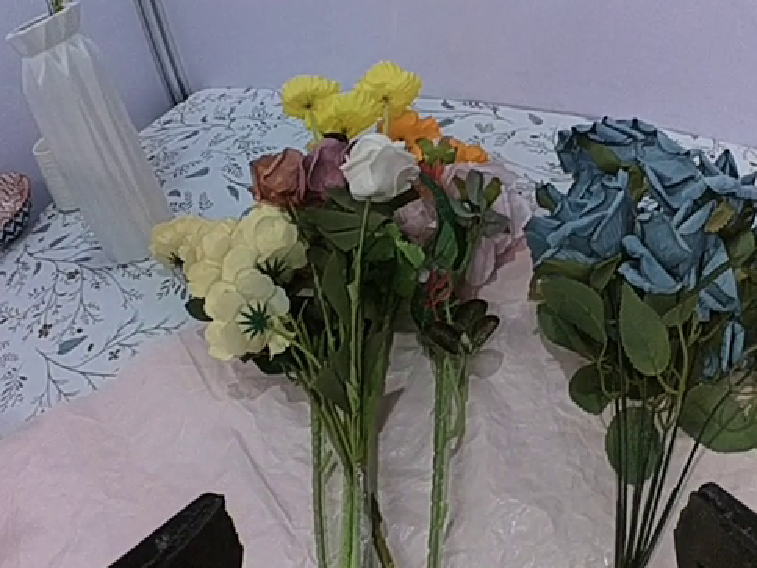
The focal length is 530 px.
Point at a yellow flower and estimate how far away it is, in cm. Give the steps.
Location: (394, 85)
Endpoints: (371, 67), (410, 104)
Apparent size = sqrt((410 - 371)^2 + (104 - 67)^2) = 54 px
Actual size: about 5.1 cm
Distance = focal length * actual size / apparent size = 530 * 5.1 / 54 = 50.1 cm
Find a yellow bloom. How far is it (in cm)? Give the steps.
Location: (304, 93)
Endpoints: (290, 114), (321, 76)
Apparent size = sqrt((321 - 290)^2 + (114 - 76)^2) = 49 px
Actual size: about 4.1 cm
Distance = focal length * actual size / apparent size = 530 * 4.1 / 49 = 44.3 cm
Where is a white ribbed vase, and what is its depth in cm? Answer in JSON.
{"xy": [75, 100], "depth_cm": 33.9}
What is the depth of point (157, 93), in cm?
75.4
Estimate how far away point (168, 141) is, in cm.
63.4
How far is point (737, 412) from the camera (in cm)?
26.5
